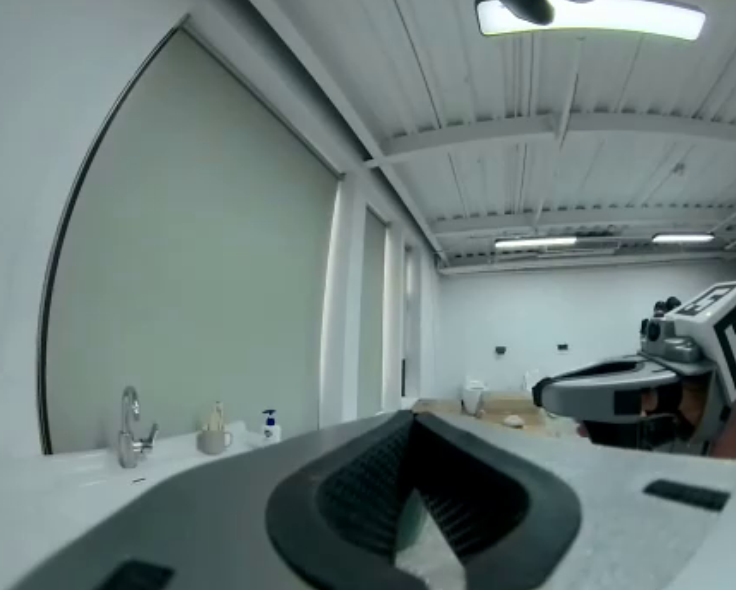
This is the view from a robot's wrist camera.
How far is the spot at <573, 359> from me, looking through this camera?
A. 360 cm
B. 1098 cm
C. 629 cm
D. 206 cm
A
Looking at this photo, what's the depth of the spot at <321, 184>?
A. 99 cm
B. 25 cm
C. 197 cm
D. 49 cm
C
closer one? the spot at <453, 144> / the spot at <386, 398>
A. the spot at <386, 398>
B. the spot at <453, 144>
B
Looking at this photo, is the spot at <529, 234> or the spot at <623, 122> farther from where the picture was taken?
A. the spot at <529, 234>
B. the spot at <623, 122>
A
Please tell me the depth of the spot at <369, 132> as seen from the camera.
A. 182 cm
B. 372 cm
A
